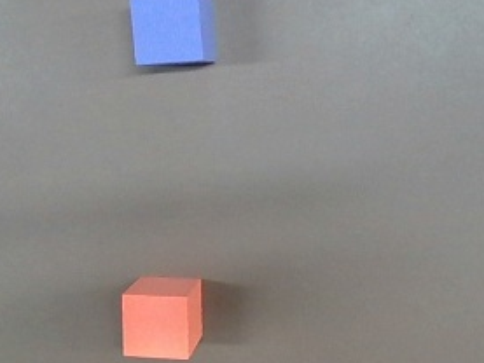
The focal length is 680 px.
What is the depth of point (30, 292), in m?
0.69
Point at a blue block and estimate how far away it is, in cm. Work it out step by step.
Pixel: (172, 23)
Edge pixels: (133, 30), (213, 25)
Apparent size = sqrt((213 - 133)^2 + (30 - 25)^2) = 80 px
True size ≈ 7.0 cm
Distance from the camera = focal length * true size / apparent size = 680 * 7.0 / 80 = 59.5 cm
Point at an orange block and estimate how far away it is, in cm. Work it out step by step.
Pixel: (159, 304)
Edge pixels: (162, 278), (162, 358)
Apparent size = 358 - 278 = 80 px
True size ≈ 7.6 cm
Distance from the camera = focal length * true size / apparent size = 680 * 7.6 / 80 = 64.6 cm
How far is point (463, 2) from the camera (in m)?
0.60
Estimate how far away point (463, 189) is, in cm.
62.6
